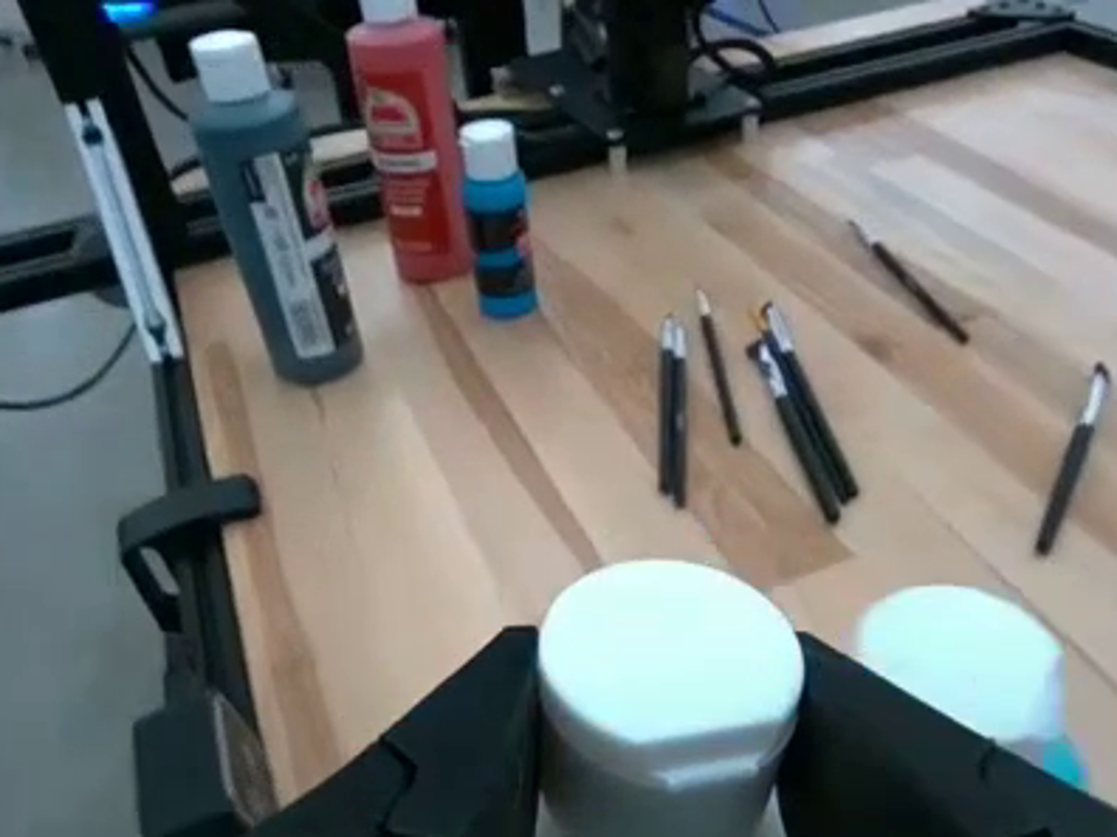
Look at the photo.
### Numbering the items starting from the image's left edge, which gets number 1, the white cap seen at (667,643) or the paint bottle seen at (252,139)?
the paint bottle

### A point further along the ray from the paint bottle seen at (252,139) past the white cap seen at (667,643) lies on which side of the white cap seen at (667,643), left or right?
right

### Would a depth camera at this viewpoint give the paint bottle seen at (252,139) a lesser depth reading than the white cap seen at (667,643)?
no

